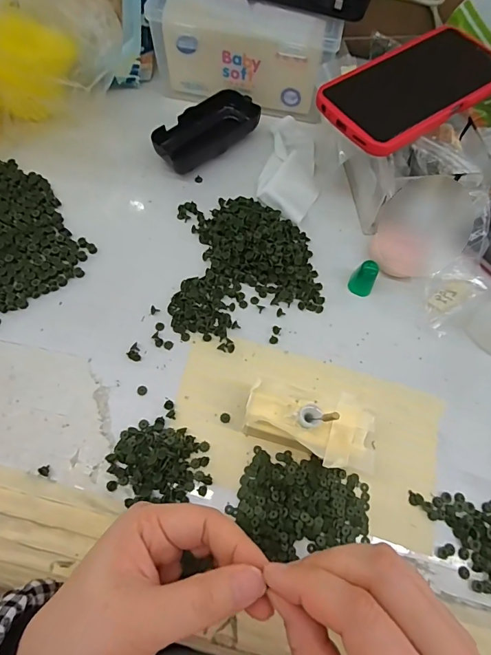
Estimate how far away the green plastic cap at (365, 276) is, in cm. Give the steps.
Opposite edges: (371, 260), (356, 295)
Actual size ≈ 3.2 cm
Apparent size = √((371 - 356)² + (295 - 260)²) = 38 px
Focal length ≈ 390 px
Depth = focal length · actual size / apparent size = 390 · 3.2 / 38 = 32.8 cm
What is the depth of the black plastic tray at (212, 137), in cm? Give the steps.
Opposite edges: (162, 159), (252, 100)
Actual size ≈ 10.7 cm
Apparent size = √((252 - 162)² + (159 - 100)²) = 108 px
Depth = focal length · actual size / apparent size = 390 · 10.7 / 108 = 38.6 cm
